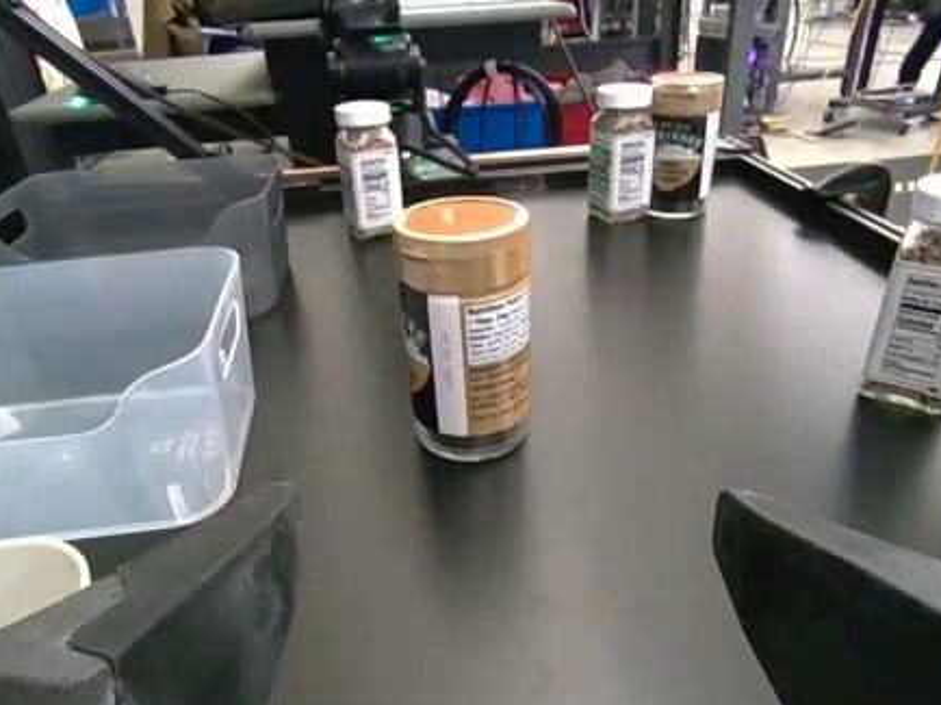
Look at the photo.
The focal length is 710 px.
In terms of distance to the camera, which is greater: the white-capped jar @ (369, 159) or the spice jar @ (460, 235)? The white-capped jar lies farther out.
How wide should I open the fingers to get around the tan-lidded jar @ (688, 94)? Something like 51 mm.
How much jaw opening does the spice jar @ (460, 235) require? About 55 mm across.
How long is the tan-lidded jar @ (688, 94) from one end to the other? close to 117 mm
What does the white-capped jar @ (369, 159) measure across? I'd put it at 49 mm.
